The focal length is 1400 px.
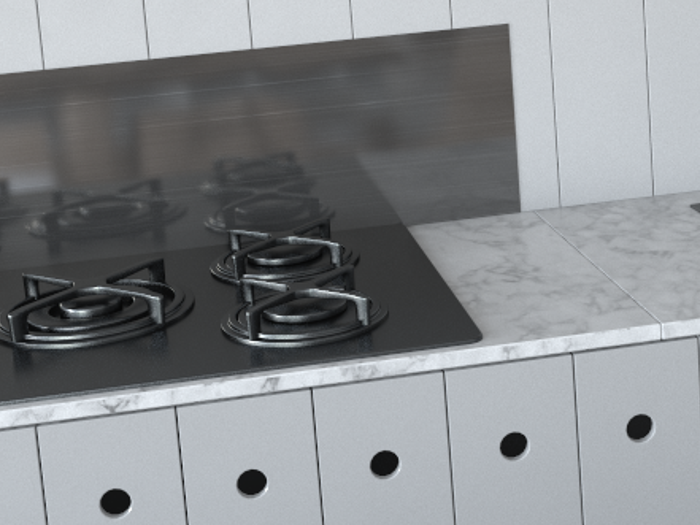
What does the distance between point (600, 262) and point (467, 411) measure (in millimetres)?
369

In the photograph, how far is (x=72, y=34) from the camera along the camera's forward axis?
204 centimetres

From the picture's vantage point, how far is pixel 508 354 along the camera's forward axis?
1.64 metres

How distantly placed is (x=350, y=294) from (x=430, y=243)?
0.38 m

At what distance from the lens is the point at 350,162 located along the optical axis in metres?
2.14

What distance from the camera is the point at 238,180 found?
2.12m

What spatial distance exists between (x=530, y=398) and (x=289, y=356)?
0.28m

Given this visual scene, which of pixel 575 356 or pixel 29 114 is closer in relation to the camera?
pixel 575 356

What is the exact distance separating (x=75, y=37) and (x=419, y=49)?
514mm

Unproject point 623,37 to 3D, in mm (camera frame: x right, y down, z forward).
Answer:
(425, -348, 2150)

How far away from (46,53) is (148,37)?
0.49 feet

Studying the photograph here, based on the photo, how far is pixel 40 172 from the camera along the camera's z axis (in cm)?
208

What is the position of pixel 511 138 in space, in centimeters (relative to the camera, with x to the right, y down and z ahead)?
(25, -19, 217)

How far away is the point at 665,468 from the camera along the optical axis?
171 centimetres

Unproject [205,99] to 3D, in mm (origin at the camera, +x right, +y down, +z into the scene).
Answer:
(-216, -243, 2086)

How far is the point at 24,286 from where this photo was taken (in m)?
1.94

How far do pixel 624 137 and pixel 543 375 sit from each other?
66 cm

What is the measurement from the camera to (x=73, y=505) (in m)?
1.62

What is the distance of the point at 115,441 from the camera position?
161cm

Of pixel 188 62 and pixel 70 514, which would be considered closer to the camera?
pixel 70 514

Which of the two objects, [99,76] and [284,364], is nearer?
[284,364]
